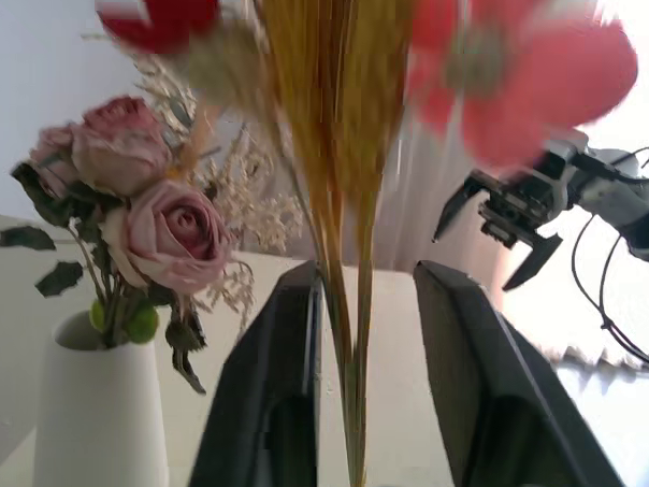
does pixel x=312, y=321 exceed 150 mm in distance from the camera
no
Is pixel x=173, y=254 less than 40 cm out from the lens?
yes
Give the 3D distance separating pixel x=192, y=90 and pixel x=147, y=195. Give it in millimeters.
83 mm
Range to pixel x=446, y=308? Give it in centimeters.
7.8 cm
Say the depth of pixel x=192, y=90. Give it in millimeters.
99 mm
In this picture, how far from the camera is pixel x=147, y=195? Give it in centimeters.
17.0 cm
